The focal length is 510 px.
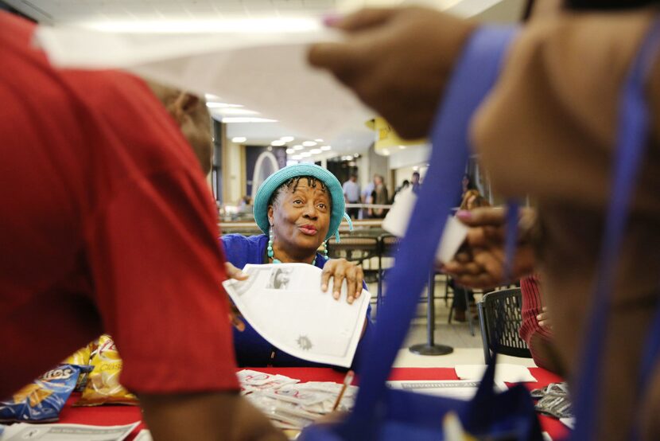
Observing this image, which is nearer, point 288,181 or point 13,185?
point 13,185

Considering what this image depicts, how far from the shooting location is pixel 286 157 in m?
22.5

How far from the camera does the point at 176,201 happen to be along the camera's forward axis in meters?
0.57

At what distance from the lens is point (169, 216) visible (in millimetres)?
547

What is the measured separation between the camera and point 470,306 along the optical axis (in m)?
5.40

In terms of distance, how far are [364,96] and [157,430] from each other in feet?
1.38

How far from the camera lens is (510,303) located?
2.03 metres

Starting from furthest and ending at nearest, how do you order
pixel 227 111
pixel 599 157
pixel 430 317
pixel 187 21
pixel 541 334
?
pixel 227 111
pixel 187 21
pixel 430 317
pixel 541 334
pixel 599 157

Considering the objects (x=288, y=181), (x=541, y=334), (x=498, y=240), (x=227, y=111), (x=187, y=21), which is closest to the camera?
(x=498, y=240)

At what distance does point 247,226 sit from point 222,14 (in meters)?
3.18

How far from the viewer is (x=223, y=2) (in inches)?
262

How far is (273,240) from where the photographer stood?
210cm

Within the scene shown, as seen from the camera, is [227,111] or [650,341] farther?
[227,111]

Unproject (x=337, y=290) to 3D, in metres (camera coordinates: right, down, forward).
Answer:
(0.02, 0.19, 1.38)

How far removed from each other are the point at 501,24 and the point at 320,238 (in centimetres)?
162

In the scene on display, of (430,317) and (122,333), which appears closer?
(122,333)

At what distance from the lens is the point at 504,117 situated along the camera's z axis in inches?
15.5

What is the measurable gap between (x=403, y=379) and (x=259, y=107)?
41.6 inches

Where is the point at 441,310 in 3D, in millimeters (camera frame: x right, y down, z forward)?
(1366, 1094, 6238)

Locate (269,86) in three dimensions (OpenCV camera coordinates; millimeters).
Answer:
(-66, -147, 559)

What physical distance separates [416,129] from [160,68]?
25 cm

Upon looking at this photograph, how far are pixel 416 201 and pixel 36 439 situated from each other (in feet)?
3.27

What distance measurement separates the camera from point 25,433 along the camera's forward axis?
1.08 m
